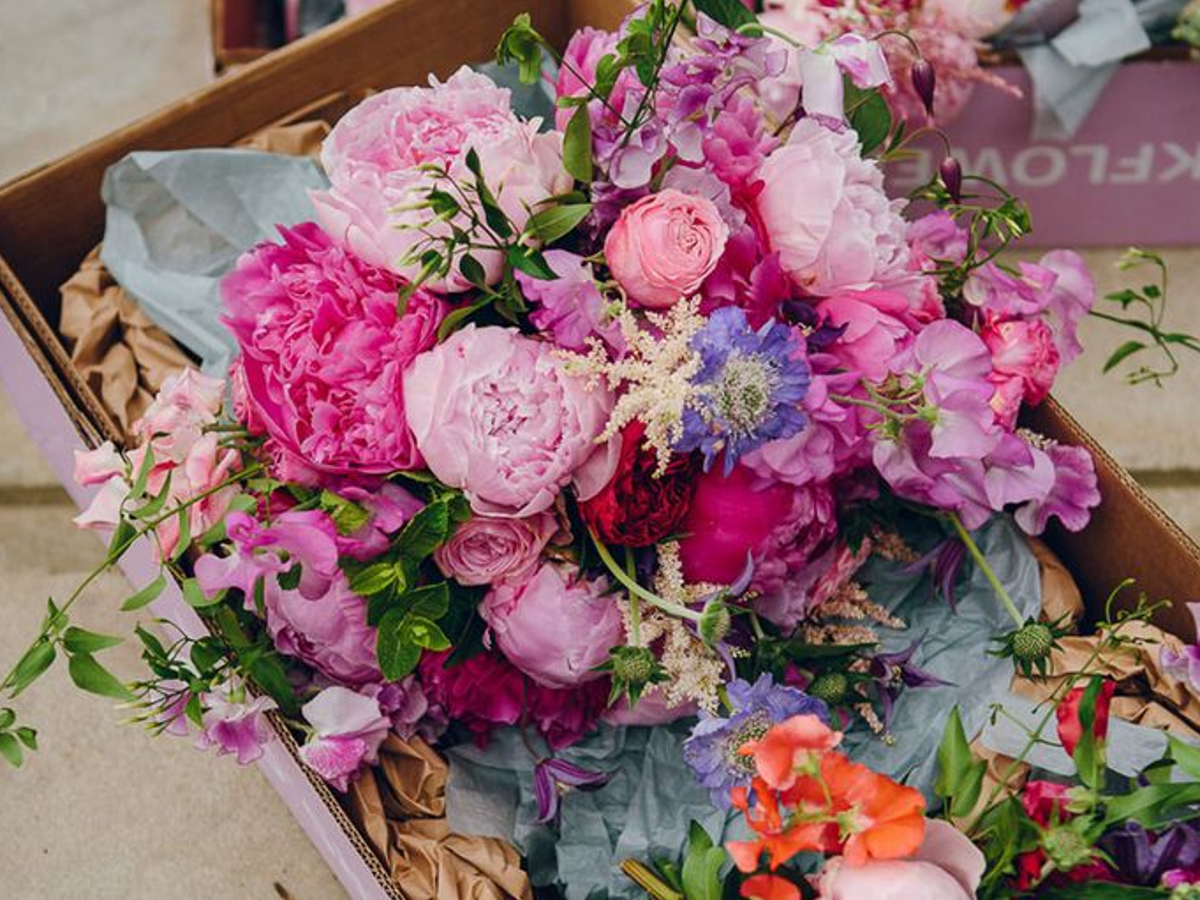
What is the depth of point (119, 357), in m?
0.90
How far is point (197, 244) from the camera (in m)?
0.93
